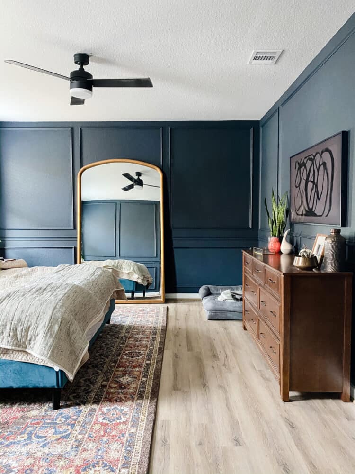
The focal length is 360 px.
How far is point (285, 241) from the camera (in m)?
3.23
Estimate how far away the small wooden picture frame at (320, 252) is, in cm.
261.7
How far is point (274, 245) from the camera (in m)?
3.41
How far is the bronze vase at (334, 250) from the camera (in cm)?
221.1
